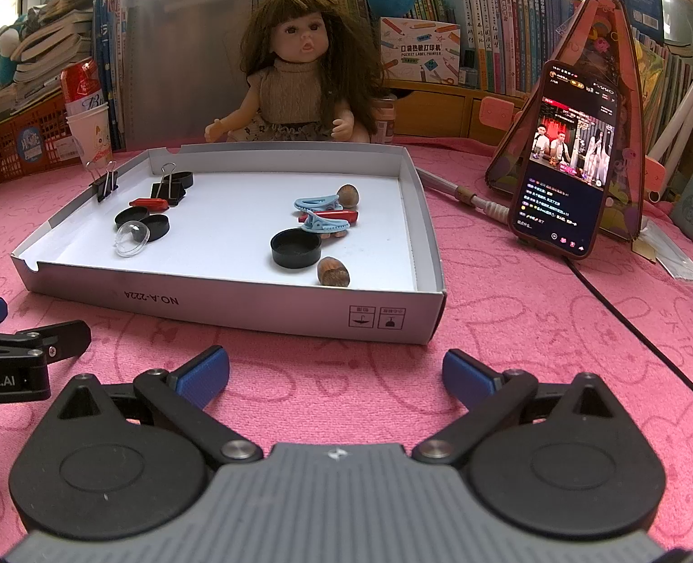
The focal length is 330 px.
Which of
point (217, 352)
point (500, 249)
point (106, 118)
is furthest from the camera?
point (106, 118)

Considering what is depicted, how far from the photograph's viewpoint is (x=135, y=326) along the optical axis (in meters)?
0.17

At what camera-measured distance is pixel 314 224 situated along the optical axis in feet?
0.76

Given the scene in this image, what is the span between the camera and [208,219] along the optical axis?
26.3 centimetres

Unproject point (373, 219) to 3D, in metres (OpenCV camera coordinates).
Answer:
(0.022, -0.049, 0.268)

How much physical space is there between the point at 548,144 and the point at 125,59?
1.967 ft

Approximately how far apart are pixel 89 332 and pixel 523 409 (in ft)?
0.68

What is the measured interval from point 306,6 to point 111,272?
0.33 m

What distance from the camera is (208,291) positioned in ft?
0.51

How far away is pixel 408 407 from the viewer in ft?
0.47

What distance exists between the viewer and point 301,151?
0.33m

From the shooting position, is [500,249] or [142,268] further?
[500,249]

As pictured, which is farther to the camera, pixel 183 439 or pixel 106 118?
pixel 106 118

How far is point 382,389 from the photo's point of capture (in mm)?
151

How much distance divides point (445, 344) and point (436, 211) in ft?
0.50

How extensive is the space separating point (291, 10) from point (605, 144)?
0.34 m

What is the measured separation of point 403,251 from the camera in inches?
9.26

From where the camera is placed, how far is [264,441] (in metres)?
0.13

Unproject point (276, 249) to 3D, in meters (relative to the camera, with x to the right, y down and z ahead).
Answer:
(-0.045, -0.020, 0.214)

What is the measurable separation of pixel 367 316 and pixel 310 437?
0.202 feet

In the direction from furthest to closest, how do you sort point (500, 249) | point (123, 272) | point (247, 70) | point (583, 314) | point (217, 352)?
point (247, 70) > point (500, 249) > point (583, 314) > point (123, 272) > point (217, 352)

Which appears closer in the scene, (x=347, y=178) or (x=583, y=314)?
(x=583, y=314)

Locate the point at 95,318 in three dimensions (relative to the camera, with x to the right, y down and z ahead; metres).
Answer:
(-0.157, 0.025, 0.168)
